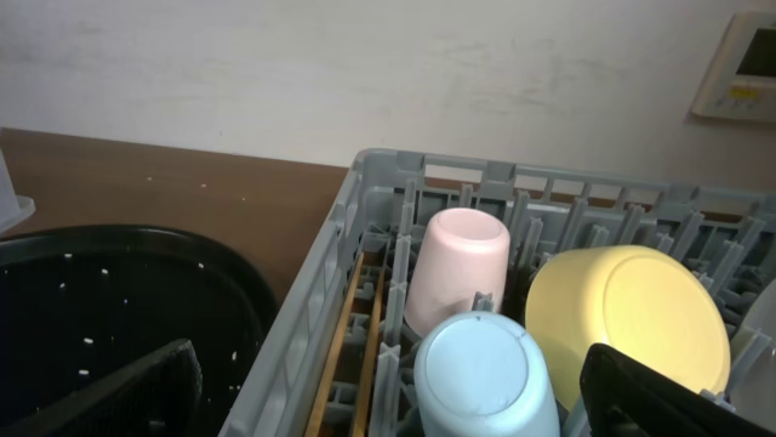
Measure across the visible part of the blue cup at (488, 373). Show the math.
True size ≈ 6.0 cm
Edge pixels: (415, 373), (547, 373)
Apparent size = 547 - 415 = 132 px
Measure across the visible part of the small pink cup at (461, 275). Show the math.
True size ≈ 6.1 cm
Edge pixels: (416, 266), (503, 284)
Apparent size = √((503 - 416)² + (284 - 266)²) = 89 px
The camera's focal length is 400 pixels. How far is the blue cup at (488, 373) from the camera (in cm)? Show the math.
Distance from the camera = focal length · true size / apparent size = 400 · 6.0 / 132 = 18.2 cm
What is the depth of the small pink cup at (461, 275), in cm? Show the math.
Distance from the camera = focal length · true size / apparent size = 400 · 6.1 / 89 = 27.4 cm
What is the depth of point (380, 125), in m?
0.600
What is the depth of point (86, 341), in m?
0.296
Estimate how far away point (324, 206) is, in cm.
51.7
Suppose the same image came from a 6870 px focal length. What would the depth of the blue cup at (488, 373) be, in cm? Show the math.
Distance from the camera = focal length · true size / apparent size = 6870 · 6.0 / 132 = 312.3 cm
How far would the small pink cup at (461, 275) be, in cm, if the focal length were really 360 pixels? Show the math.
Distance from the camera = focal length · true size / apparent size = 360 · 6.1 / 89 = 24.7 cm
